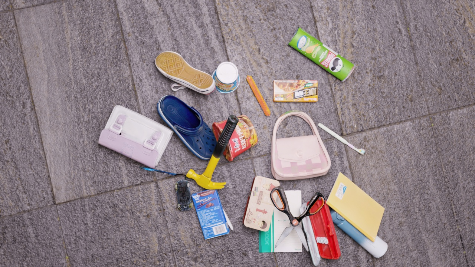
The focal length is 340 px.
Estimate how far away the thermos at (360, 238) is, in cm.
115.5
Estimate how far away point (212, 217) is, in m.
1.120
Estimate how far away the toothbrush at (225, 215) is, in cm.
115.1
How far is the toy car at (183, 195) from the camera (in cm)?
113.6
